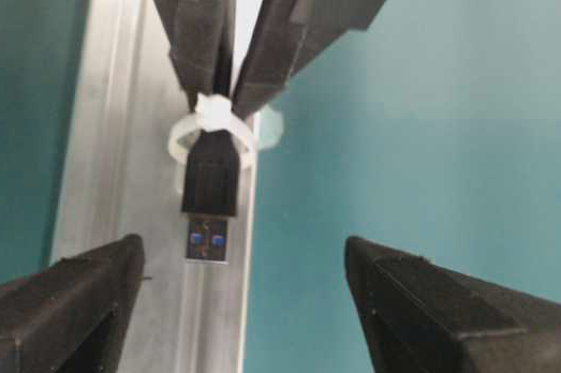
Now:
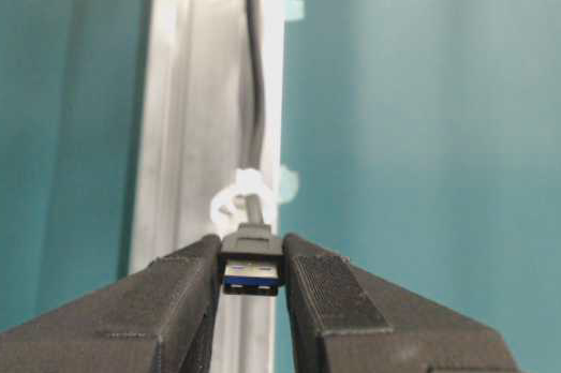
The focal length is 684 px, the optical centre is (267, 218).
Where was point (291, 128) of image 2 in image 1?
hidden
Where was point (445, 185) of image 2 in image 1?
[467, 137]
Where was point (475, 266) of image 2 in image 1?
[501, 238]
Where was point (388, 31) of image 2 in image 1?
out of view
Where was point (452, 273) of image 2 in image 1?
[472, 246]
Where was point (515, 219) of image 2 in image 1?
[551, 182]
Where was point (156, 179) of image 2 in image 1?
[99, 104]
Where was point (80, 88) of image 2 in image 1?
out of view
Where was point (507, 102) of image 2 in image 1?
[543, 41]
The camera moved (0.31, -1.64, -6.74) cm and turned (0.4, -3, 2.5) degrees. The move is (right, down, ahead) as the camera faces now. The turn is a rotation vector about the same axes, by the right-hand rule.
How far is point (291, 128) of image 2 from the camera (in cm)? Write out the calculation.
Same point in image 1: hidden, so can't triangulate
Depth by eye: about 32.2 cm
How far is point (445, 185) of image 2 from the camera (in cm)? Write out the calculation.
Same point in image 1: (467, 137)
Lens distortion: small
Without the rotation = (467, 137) rotated by (-0.4, 3, -2.5) degrees = (503, 131)
Shift in x = 503 - 445 = 58 px
Pixels from centre = 503 - 267 = 236 px
Depth = (focal length * move right - pixels from centre * move ahead) / shift = (684 * 0.31 - 236 * (-6.74)) / 58 = (212.04 - (-1590.64)) / 58 = 1802.68 / 58 = 31.1 cm
